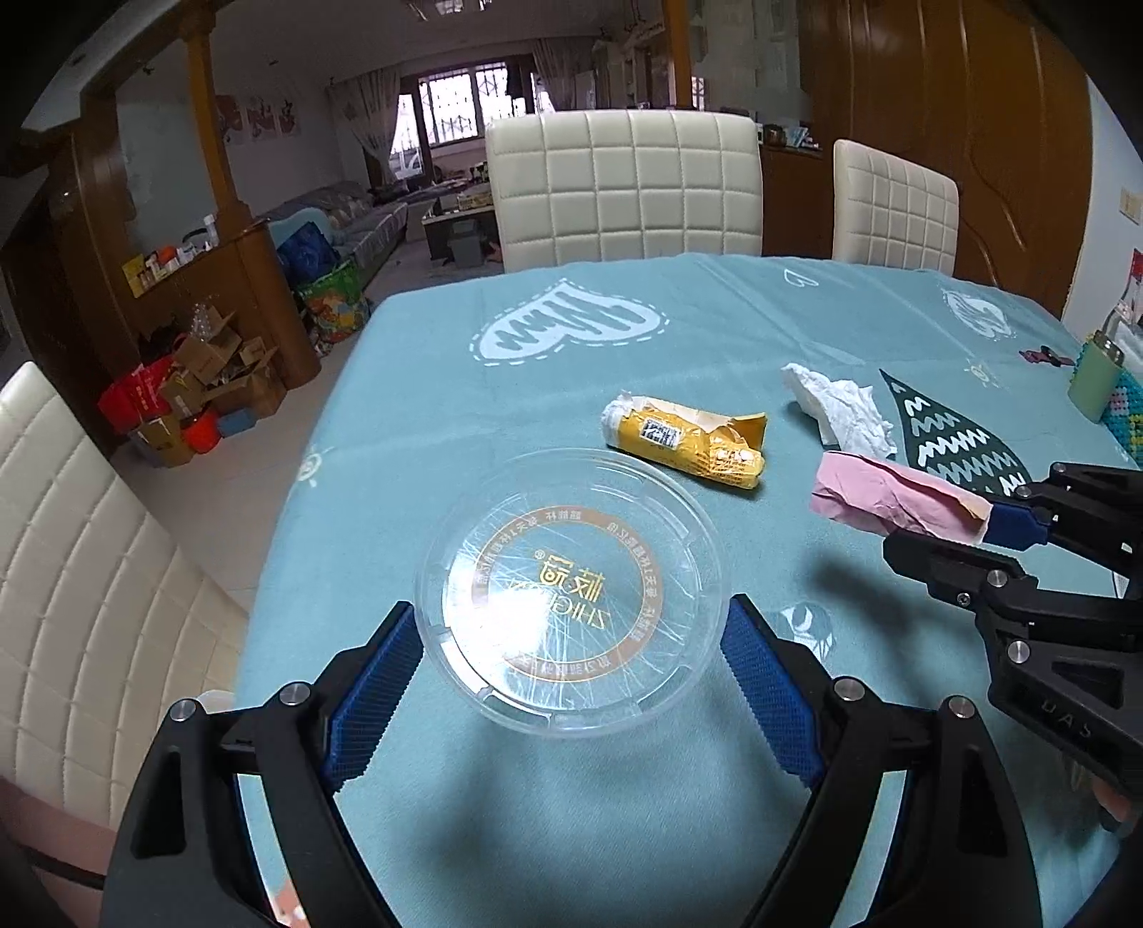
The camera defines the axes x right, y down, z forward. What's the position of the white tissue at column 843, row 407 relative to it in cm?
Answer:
(15.6, -4.4, 21.5)
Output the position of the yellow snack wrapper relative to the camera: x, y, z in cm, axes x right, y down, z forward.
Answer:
(7.2, -2.0, 21.5)
